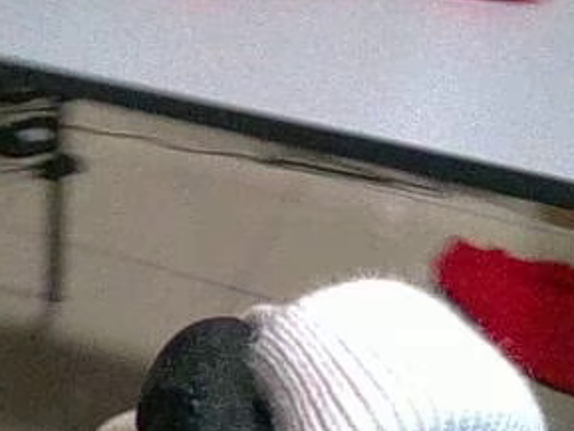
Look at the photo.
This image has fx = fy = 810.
Who's farther from the camera here, the surface at x=290, y=328 or the surface at x=26, y=46?
the surface at x=26, y=46
Please identify which of the surface at x=346, y=80 and the surface at x=332, y=330 is nearest the camera.
the surface at x=332, y=330
The surface at x=571, y=151 — depth?
about 49.1 cm
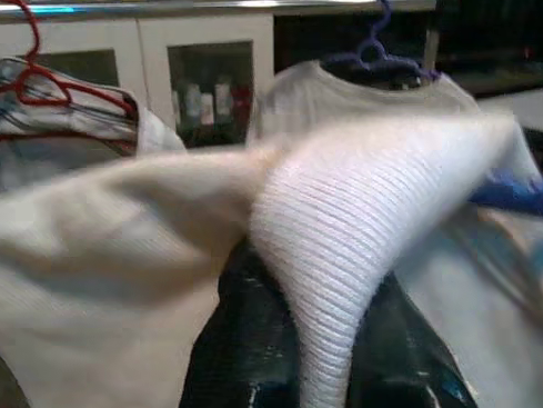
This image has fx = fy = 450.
Who's farther from the camera here, the surface at x=429, y=90 or the surface at x=394, y=312?
the surface at x=429, y=90
Please identify which of the surface at x=121, y=402 and the ribbed white collar located at x=337, y=278 is nearest the camera.
the ribbed white collar located at x=337, y=278
The surface at x=32, y=2 — depth?
about 47.3 cm
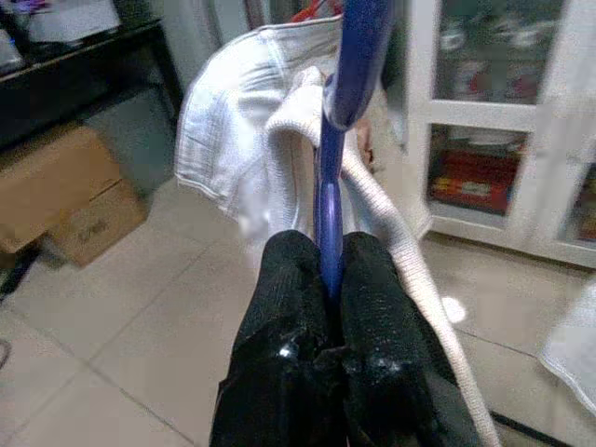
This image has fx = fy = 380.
The surface at x=552, y=244 — depth?
about 100.0 cm
